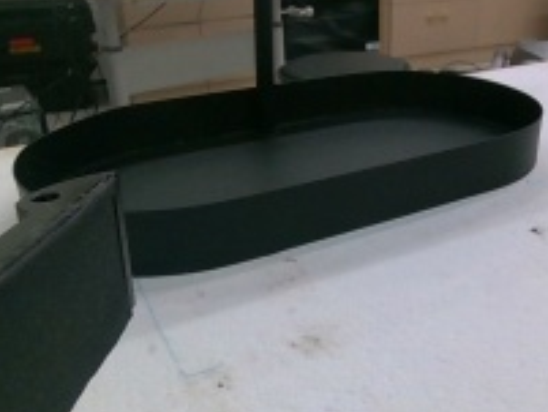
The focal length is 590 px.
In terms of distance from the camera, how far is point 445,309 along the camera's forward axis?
21.7 cm

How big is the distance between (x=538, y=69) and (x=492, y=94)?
0.608ft

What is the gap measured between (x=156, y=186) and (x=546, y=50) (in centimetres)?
234.3

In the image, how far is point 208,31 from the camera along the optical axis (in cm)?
214.0

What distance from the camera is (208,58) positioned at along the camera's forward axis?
1991 millimetres

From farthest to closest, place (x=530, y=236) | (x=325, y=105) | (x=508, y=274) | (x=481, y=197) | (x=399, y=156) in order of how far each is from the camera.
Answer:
(x=325, y=105) → (x=399, y=156) → (x=481, y=197) → (x=530, y=236) → (x=508, y=274)

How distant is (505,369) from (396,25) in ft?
9.725

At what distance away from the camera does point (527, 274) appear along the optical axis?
0.762ft

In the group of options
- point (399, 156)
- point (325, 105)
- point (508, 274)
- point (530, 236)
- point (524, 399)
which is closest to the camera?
point (524, 399)

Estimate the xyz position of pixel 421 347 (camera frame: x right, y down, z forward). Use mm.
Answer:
(50, 48, 200)

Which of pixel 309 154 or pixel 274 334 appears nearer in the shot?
pixel 274 334

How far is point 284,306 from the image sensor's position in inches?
8.97

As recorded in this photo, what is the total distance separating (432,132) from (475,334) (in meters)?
0.212

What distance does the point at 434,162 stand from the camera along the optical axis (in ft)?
0.912

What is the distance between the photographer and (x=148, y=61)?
6.122ft

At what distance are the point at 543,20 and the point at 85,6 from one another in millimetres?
2481

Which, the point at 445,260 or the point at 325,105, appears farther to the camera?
the point at 325,105

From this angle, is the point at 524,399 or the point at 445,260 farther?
the point at 445,260

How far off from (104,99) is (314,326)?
2.720 meters

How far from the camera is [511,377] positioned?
0.183 meters

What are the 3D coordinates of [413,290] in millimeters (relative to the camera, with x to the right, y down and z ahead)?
(55, 33, 230)

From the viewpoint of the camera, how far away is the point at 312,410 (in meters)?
0.180

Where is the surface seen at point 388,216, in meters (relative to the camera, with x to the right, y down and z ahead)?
(0.056, 0.005, 0.281)
